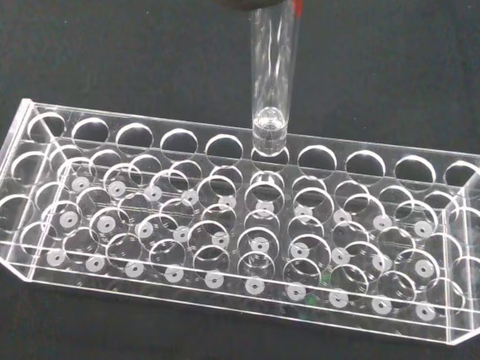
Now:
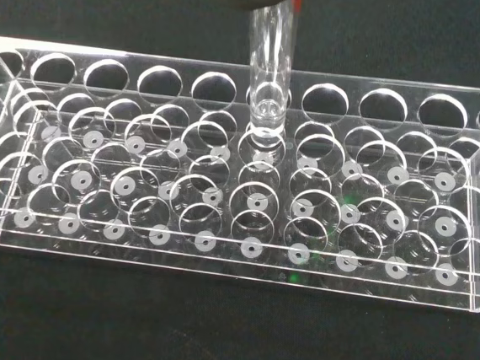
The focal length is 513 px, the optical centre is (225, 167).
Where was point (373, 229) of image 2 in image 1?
[360, 270]
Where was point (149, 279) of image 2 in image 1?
[164, 313]
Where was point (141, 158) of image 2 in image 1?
[161, 205]
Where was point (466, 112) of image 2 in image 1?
[435, 170]
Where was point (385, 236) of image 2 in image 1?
[372, 276]
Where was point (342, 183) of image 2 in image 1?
[333, 229]
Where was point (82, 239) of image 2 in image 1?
[106, 277]
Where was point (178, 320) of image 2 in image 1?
[189, 350]
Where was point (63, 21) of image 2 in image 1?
[91, 86]
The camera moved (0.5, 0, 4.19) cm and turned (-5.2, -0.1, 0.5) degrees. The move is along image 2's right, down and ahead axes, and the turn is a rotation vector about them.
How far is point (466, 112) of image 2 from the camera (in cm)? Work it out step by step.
Same point in image 1: (435, 170)
Lens distortion: small
With the camera's turn undone = (435, 170) rotated by (5.2, 0.1, -0.5) degrees = (437, 121)
Shift in x = 437 - 466 = -29 px
Pixels from centre = 437 - 225 = 212 px
Depth = (focal length * move right - pixels from centre * move ahead) / shift = (513 * 0.5 - 212 * 4.19) / (-29) = (256.5 - 888.28) / (-29) = -631.78 / (-29) = 21.8 cm
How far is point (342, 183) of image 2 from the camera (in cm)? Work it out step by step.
Same point in image 1: (333, 229)
Lens distortion: small
With the camera's turn undone = (333, 229) rotated by (5.2, 0.1, -0.5) degrees = (334, 181)
Shift in x = 334 - 342 = -8 px, too small to triangulate
Estimated depth ≈ 27.2 cm
